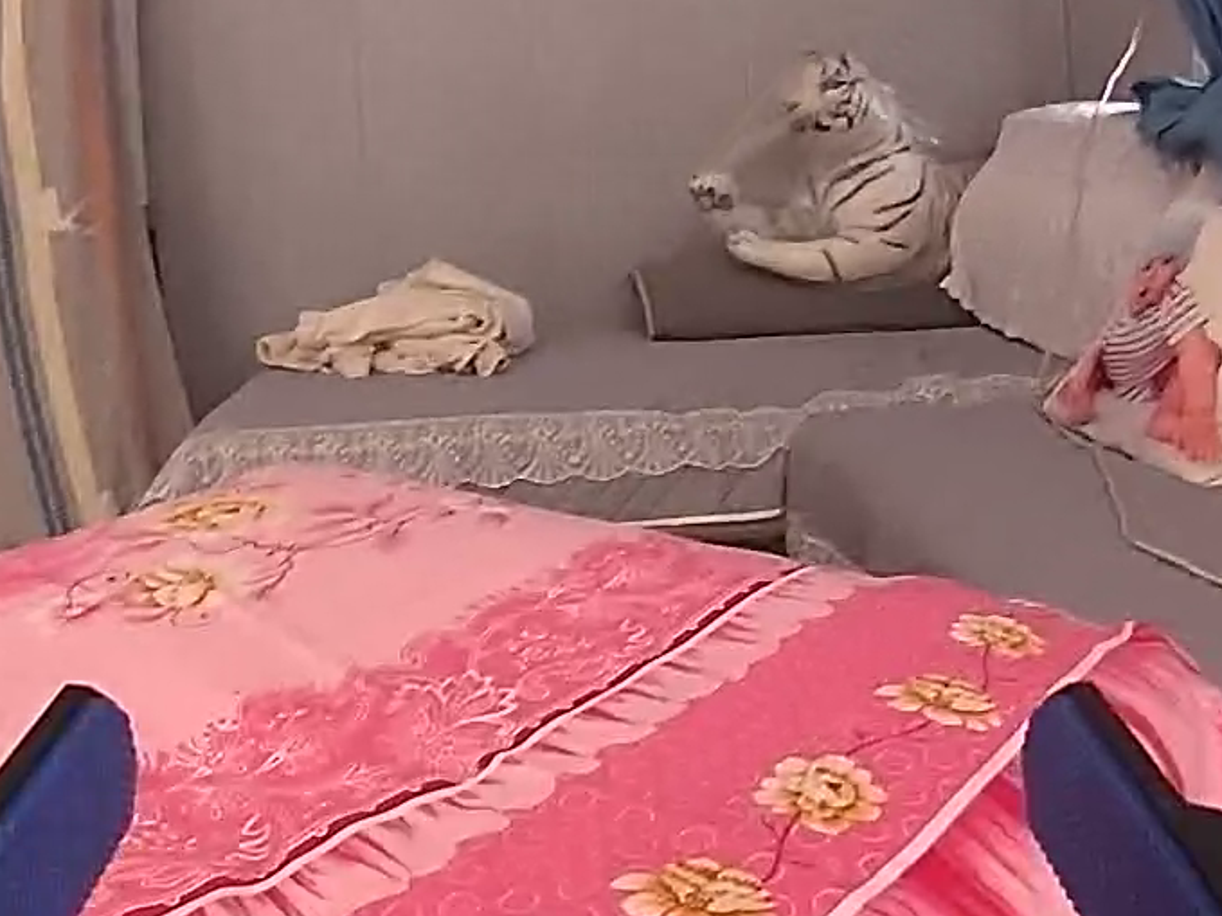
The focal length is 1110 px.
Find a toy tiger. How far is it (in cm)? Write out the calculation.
Pixel: (828, 189)
Opposite edges: (757, 121), (920, 279)
Span in pixels = sqrt((920 - 757)^2 + (279 - 121)^2) = 227 px
Actual span: about 49.8 cm
Depth = focal length * actual span / span in pixels = 1110 * 49.8 / 227 = 243.5 cm
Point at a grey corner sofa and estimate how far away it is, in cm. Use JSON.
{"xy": [945, 468], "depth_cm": 128.6}
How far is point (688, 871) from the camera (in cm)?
34.9
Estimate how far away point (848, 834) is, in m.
0.366
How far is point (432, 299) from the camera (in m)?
2.095
